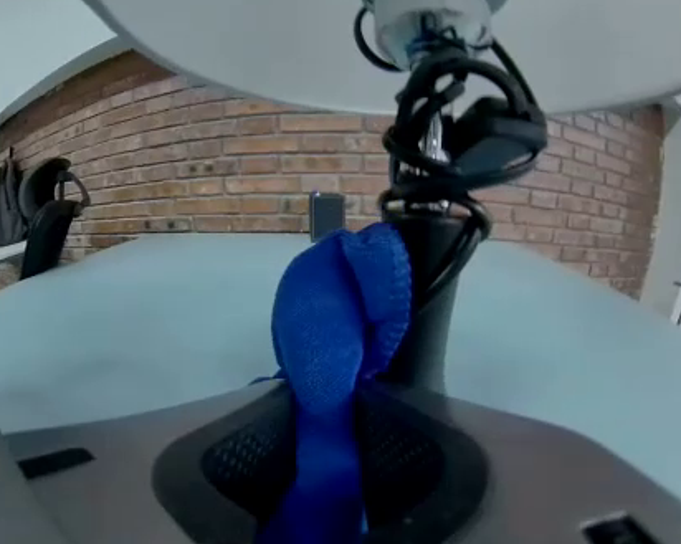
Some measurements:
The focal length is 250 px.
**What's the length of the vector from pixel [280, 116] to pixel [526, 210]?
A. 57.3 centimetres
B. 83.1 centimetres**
B.

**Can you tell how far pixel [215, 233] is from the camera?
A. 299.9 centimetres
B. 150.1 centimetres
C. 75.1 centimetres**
C.

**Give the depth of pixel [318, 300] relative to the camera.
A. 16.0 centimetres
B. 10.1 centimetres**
B.

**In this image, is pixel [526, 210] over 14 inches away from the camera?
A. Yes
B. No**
A.

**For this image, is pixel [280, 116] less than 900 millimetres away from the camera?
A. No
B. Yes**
B.

